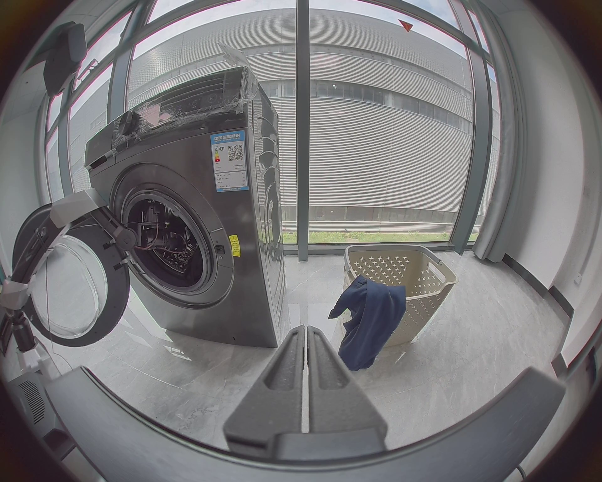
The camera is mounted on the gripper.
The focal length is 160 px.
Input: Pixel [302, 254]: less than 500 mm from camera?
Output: No.
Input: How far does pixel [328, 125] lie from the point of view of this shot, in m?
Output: 0.882 m.
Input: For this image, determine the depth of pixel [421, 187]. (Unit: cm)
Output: 107.3 cm.
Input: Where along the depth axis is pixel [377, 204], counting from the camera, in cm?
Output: 113.4 cm.
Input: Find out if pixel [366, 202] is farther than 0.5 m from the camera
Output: Yes.
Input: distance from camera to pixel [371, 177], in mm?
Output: 1043 mm.
